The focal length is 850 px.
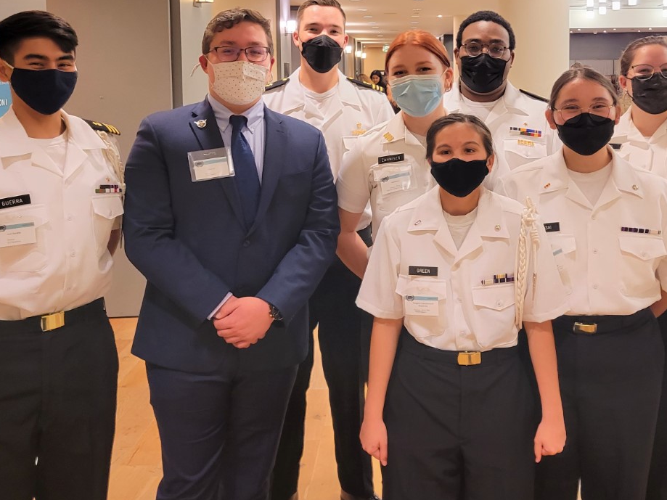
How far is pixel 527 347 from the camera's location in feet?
7.82

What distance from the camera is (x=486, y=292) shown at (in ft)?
7.40

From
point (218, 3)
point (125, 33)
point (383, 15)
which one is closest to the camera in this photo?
point (125, 33)

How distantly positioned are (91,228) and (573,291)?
4.45ft

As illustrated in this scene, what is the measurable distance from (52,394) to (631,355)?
1.58m

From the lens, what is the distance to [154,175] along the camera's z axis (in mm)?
2432

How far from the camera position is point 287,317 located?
2451 mm

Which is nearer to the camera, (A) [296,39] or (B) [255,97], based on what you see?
(B) [255,97]

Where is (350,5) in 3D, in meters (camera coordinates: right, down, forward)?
(0.33, -4.88, 16.88)

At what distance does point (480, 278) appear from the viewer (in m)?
2.27

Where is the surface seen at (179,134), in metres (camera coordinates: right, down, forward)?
(-0.44, -0.33, 2.45)

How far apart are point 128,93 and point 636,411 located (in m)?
5.45

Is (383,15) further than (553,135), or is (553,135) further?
(383,15)

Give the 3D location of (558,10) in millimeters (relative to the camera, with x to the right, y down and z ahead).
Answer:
(2887, -3073, 10791)

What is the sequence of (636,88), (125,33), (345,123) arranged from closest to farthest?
(636,88), (345,123), (125,33)

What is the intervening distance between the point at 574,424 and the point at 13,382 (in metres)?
1.52

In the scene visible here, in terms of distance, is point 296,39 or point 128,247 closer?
point 128,247

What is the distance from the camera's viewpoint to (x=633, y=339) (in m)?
2.34

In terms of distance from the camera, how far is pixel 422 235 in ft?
7.61

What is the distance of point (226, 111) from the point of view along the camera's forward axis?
99.8 inches

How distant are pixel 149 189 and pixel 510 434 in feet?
3.97

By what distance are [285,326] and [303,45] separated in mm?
1427

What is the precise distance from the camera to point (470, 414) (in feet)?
7.30
